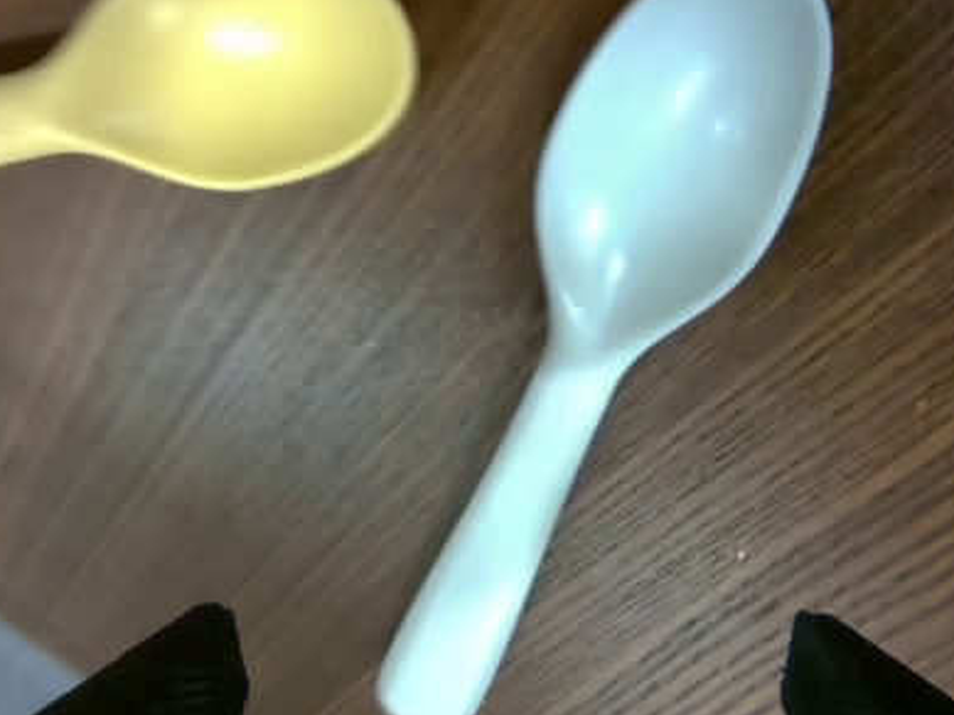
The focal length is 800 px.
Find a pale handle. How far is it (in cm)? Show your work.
Pixel: (456, 630)
Endpoints: (457, 522), (543, 560)
Apparent size = sqrt((543 - 457)**2 + (560 - 522)**2) = 94 px
Physical size ~ 1.7 cm
Distance from the camera = focal length * physical size / apparent size = 800 * 1.7 / 94 = 14.5 cm
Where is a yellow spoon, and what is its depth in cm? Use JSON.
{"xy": [227, 77], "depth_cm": 11.1}
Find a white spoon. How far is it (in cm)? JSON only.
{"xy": [684, 131], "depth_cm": 10.1}
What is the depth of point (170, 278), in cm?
13.9
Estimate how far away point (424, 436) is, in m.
0.143
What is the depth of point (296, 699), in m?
0.185
